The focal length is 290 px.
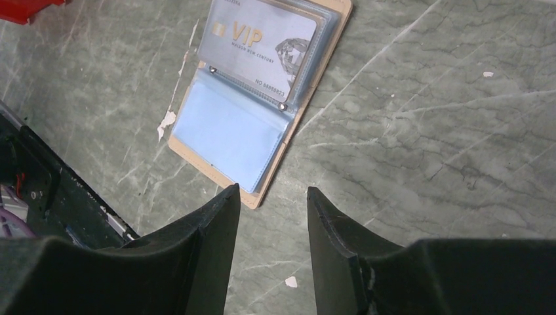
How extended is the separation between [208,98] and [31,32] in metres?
0.329

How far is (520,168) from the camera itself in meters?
0.146

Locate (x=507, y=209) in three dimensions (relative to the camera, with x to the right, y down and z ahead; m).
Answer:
(0.119, 0.028, 0.149)

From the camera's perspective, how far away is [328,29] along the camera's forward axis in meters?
0.175

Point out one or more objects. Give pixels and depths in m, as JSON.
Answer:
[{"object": "VIP card", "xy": [265, 46], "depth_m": 0.191}]

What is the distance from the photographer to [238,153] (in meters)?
0.215

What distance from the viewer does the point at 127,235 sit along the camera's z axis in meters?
0.300

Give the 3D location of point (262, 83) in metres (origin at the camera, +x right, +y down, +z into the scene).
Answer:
(-0.014, -0.050, 0.196)

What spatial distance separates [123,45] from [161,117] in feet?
0.299

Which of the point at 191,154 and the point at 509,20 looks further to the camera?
the point at 191,154

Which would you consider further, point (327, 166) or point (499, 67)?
point (327, 166)

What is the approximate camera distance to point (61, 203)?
1.164ft

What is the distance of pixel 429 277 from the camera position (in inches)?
1.20

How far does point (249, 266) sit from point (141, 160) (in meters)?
0.151

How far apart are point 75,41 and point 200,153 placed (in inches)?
9.27

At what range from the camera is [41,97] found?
36.8 centimetres

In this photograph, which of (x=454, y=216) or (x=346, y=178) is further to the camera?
(x=346, y=178)

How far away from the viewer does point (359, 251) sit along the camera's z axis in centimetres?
6.7
